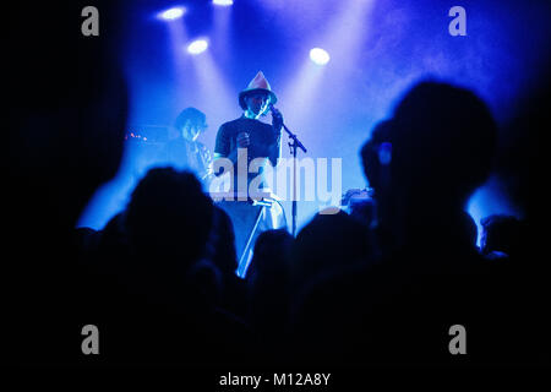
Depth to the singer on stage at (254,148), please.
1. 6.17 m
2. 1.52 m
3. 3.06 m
3
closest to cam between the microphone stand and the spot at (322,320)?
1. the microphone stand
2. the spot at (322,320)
2
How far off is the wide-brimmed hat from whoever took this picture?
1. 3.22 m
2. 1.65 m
1
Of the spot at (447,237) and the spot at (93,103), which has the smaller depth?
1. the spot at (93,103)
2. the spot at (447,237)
2
